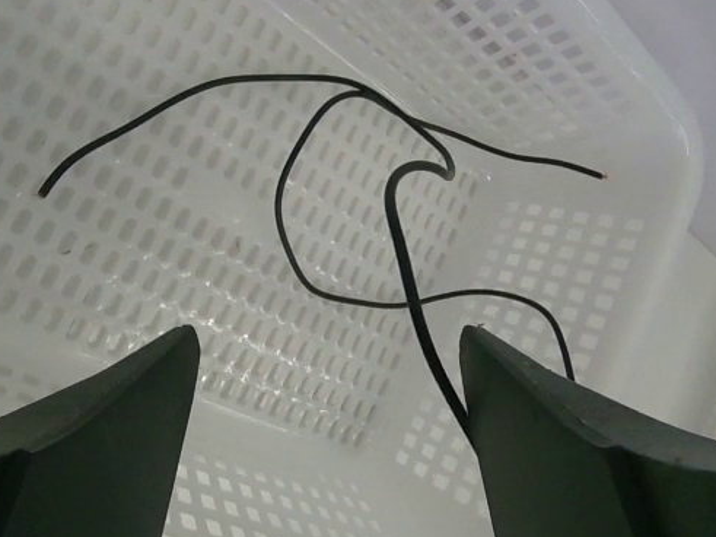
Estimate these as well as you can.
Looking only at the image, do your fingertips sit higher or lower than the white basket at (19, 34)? lower
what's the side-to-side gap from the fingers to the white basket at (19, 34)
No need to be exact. left 5 inches
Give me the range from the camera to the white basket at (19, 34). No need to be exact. 9 inches
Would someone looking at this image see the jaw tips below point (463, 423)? no
